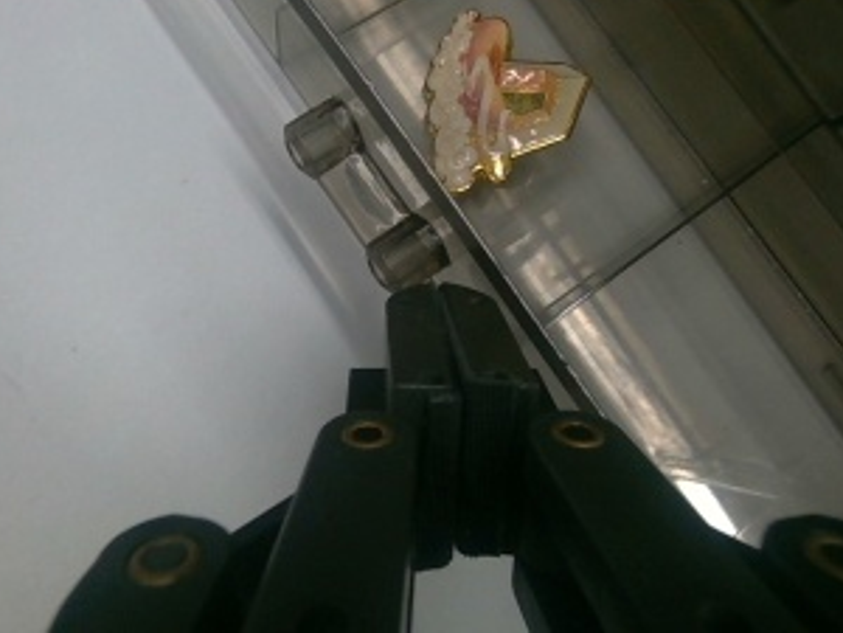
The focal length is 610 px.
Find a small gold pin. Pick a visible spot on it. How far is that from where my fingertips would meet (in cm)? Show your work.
Where the fingertips would meet: at (418, 342), depth ≈ 11.2 cm
Small gold pin: at (504, 105), depth ≈ 11.6 cm
Ahead = object depth - fingertip depth = 11.6 - 11.2 = 0.4 cm
Right of the fingertips ≈ 1.7 cm
Down from the fingertips ≈ -4.5 cm
Distance = √(ahead² + right² + down²) = √(0.4² + 1.7² + (-4.5)²) = 4.8 cm
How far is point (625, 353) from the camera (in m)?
0.124
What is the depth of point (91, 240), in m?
0.115
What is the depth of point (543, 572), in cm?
6.7
